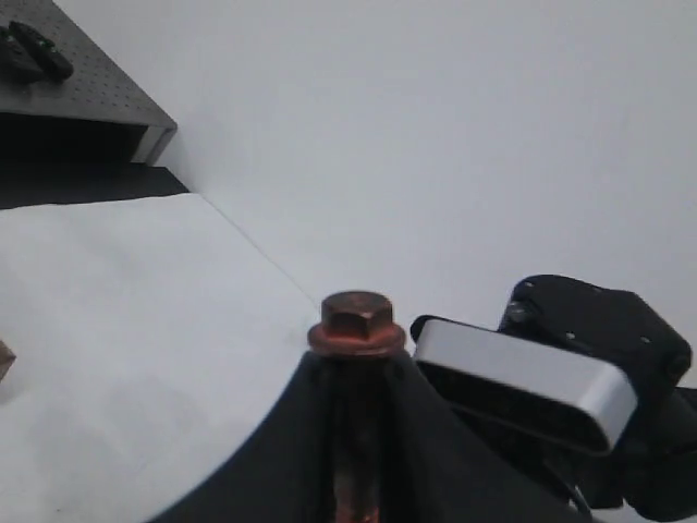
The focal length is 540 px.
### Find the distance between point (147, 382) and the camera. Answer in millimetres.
~502 mm

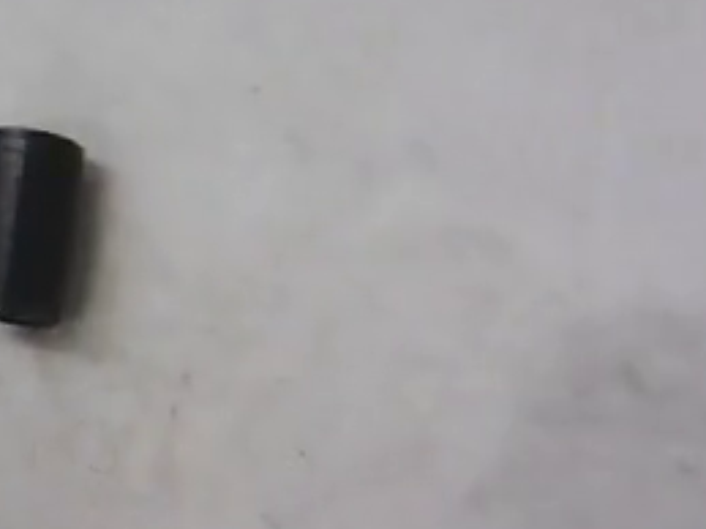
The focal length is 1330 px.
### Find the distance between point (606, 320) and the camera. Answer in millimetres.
~206 mm

